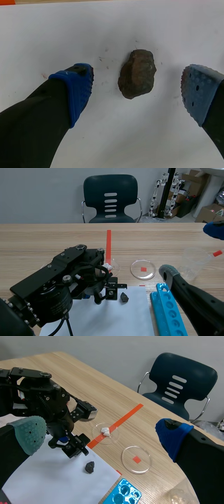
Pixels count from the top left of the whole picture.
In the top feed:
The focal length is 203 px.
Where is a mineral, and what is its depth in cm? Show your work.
Location: (137, 73)
Endpoints: (132, 98), (142, 49)
Apparent size = sqrt((142 - 132)^2 + (98 - 49)^2) = 50 px
Real size: about 2.9 cm
Depth = focal length * real size / apparent size = 203 * 2.9 / 50 = 11.8 cm
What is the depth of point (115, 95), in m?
0.138
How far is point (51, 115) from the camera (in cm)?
8.9
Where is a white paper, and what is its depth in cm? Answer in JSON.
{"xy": [102, 29], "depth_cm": 12.0}
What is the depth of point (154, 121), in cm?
14.7
